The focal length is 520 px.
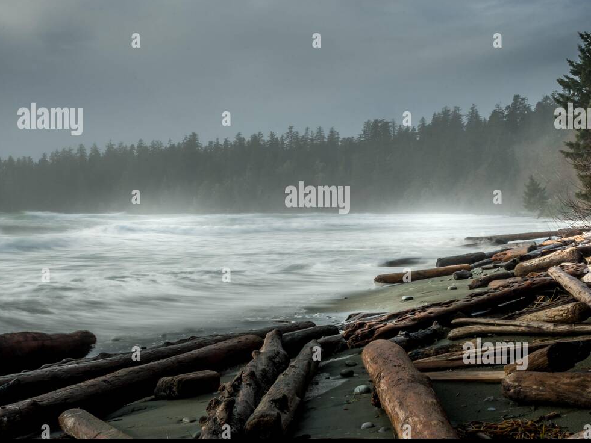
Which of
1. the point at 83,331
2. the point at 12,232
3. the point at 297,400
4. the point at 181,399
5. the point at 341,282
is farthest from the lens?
the point at 12,232

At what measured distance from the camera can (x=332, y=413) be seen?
4.41 meters

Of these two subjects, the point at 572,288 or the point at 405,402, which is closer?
the point at 405,402

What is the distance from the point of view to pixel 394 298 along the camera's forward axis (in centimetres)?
1110

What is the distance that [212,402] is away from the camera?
4326mm

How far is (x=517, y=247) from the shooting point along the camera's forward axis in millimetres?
16425

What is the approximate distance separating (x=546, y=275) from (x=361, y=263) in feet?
39.9

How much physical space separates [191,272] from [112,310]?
6.78 metres

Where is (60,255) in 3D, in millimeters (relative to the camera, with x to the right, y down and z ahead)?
(-12152, 1769, 27655)

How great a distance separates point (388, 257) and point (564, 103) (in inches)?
1380

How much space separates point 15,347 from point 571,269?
8551 mm

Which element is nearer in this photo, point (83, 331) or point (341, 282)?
point (83, 331)

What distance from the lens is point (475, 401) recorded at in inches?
168

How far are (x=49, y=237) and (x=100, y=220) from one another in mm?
19000

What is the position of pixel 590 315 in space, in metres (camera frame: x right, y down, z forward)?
(3.50, 1.12, 6.06)

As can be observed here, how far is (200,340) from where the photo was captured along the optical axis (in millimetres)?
7005

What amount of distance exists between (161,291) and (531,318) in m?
11.0

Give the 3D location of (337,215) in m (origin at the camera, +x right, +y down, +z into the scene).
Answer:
(6.03, -0.82, 75.13)

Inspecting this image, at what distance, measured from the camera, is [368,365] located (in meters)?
5.08

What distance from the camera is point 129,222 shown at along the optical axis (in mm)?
50308

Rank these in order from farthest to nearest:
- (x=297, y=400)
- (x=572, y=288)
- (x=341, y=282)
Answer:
(x=341, y=282)
(x=572, y=288)
(x=297, y=400)

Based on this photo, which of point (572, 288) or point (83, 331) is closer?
point (572, 288)

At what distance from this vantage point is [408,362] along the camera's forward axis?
15.5 ft
